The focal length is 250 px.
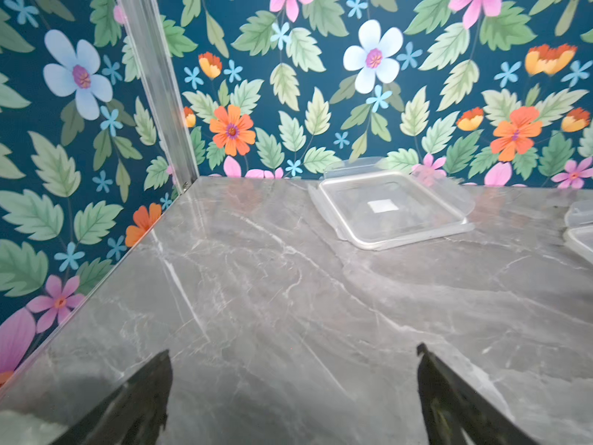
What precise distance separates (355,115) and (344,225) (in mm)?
203

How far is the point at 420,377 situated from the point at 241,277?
8.65 inches

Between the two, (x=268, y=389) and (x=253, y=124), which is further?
(x=253, y=124)

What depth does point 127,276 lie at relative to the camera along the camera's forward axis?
293 millimetres

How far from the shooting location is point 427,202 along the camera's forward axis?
387 mm

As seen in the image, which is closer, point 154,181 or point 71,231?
point 71,231

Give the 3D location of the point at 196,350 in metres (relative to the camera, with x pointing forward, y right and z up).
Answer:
(0.217, -0.088, -0.105)

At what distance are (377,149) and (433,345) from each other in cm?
33.7

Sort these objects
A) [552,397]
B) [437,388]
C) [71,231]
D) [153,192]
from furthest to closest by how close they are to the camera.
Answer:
[153,192] > [71,231] > [552,397] > [437,388]

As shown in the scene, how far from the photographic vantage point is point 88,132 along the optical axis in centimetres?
33.5

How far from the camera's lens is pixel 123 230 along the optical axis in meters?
0.389

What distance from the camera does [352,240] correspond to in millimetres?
321

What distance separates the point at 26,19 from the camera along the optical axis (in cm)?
26.5

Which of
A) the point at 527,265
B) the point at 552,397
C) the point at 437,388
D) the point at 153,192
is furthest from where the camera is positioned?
the point at 153,192

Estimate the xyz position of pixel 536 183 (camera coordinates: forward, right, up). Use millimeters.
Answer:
(437, 429, 65)

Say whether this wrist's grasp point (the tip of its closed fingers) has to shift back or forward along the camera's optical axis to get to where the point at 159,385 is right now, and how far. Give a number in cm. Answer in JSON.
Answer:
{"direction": "back", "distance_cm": 2.0}

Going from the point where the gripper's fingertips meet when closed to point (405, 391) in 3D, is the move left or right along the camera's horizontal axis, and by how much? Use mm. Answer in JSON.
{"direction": "right", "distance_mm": 82}

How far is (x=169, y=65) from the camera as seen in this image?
0.439m

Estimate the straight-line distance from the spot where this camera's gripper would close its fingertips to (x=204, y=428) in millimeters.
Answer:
133

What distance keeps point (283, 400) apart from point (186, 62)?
0.492 meters

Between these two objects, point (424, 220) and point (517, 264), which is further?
point (424, 220)

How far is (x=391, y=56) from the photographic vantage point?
0.381 metres

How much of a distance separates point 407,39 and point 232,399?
47.1 centimetres

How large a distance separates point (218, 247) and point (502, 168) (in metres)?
0.496

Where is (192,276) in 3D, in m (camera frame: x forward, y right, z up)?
(0.286, -0.120, -0.058)

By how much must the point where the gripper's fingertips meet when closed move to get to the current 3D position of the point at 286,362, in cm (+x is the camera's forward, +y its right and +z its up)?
(11.1, -0.9, -5.8)

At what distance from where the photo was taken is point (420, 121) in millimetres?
421
